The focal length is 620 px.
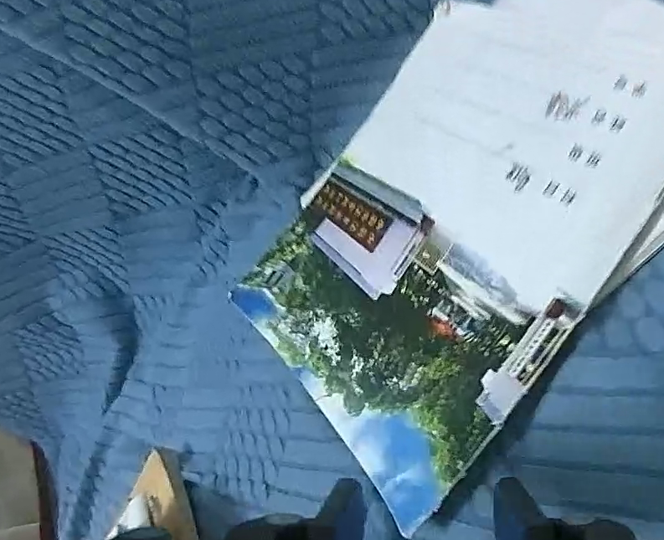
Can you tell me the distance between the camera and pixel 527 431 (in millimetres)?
186

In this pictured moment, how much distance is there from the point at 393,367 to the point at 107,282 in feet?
0.95

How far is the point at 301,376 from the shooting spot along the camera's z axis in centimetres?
28.1

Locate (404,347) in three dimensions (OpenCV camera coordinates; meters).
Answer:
(0.028, 0.030, 0.239)

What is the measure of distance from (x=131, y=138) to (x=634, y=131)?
0.947 ft

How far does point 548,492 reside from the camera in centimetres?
17.2

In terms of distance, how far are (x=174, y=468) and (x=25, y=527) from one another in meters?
0.26

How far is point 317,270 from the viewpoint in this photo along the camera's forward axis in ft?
0.99

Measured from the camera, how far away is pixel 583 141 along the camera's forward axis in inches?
8.28

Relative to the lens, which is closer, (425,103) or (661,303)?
(661,303)

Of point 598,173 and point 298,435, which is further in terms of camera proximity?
point 298,435

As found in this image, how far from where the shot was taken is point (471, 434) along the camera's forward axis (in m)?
0.20

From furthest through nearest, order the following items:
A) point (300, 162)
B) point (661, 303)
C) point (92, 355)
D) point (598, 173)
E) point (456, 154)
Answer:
point (92, 355) > point (300, 162) > point (456, 154) > point (598, 173) > point (661, 303)

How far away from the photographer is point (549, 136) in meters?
0.22

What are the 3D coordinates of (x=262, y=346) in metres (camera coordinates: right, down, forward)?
(-0.036, 0.039, 0.320)

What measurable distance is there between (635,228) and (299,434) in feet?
0.55

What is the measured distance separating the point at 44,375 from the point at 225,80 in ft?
1.03

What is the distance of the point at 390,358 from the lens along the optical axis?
0.796 feet

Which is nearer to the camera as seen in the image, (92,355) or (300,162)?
(300,162)

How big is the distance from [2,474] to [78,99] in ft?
1.22

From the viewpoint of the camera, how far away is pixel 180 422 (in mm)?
360

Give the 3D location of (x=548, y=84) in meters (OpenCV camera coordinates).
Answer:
(0.085, -0.078, 0.235)

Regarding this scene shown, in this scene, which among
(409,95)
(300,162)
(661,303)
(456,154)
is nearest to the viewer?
(661,303)
